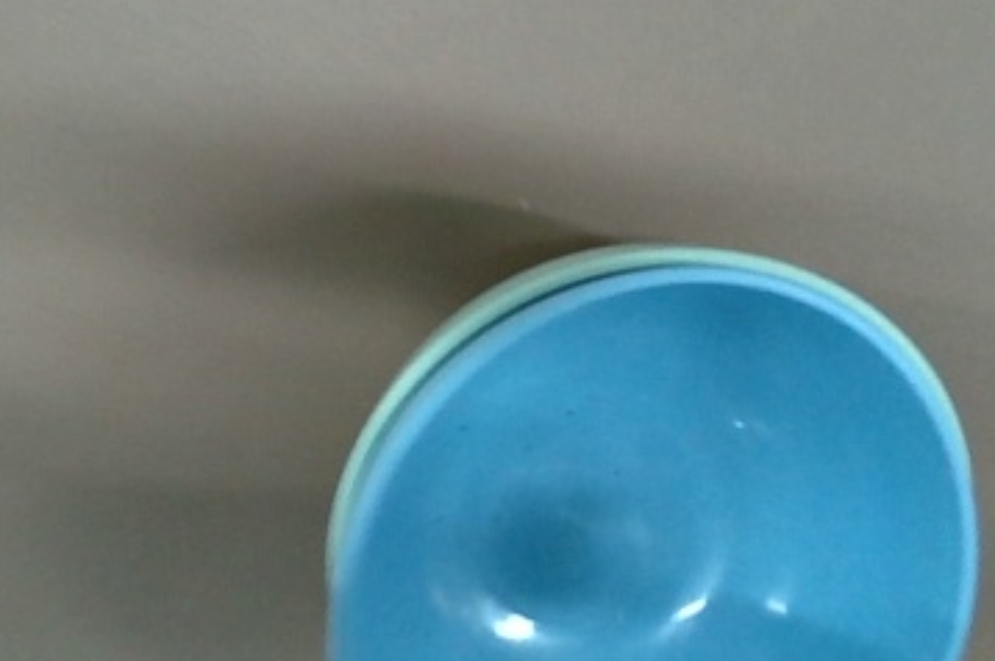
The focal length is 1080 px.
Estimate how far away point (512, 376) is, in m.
0.25
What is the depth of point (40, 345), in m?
0.26
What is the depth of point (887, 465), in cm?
23.3
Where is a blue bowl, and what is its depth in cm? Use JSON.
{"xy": [682, 548], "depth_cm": 26.6}
